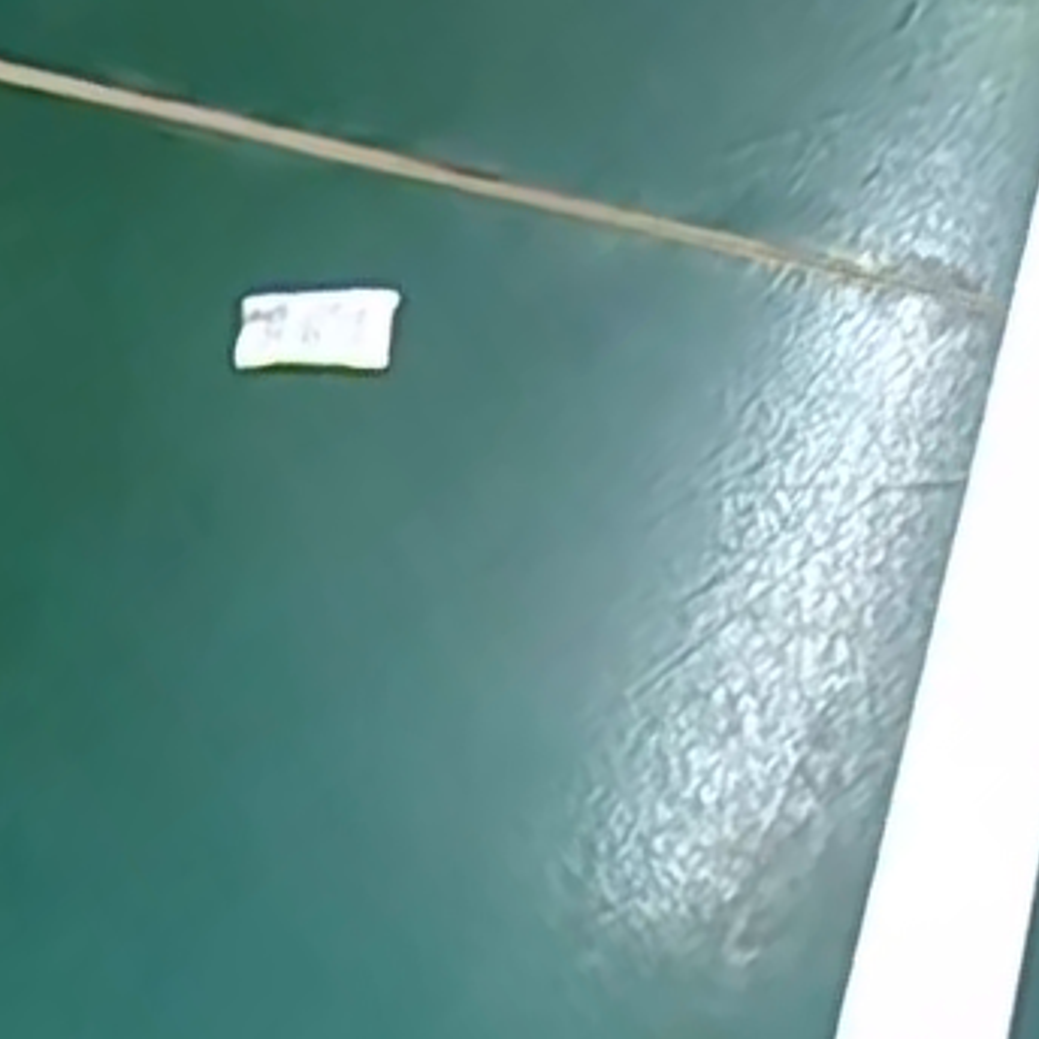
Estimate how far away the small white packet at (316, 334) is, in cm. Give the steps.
Endpoints: (237, 329), (394, 329)
Actual span ≈ 4.1 cm
Span in pixels = 394 - 237 = 157 px
Focal length ≈ 1920 px
Distance = focal length · actual span / span in pixels = 1920 · 4.1 / 157 = 50.1 cm
